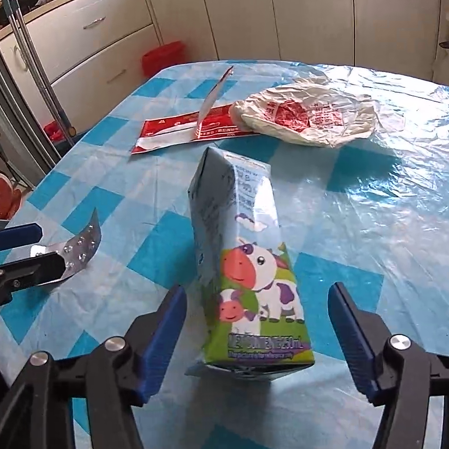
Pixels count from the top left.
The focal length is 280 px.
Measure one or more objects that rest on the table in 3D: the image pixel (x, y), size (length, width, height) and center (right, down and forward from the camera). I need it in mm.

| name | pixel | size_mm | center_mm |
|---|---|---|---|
| milk carton | [255, 314] | [119, 46, 58] | [9, 18, 138] |

